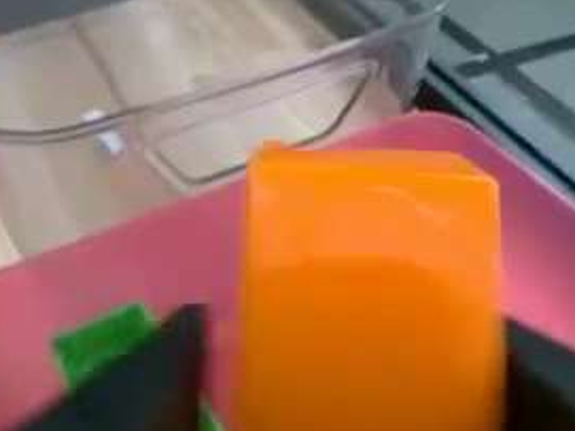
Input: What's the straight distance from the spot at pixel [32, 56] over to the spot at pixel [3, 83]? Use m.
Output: about 0.031 m
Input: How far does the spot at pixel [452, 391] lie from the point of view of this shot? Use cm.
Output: about 8.2 cm
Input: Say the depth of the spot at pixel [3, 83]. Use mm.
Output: about 376 mm
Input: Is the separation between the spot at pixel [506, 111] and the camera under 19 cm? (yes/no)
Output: no
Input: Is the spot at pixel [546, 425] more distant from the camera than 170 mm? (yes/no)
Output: no
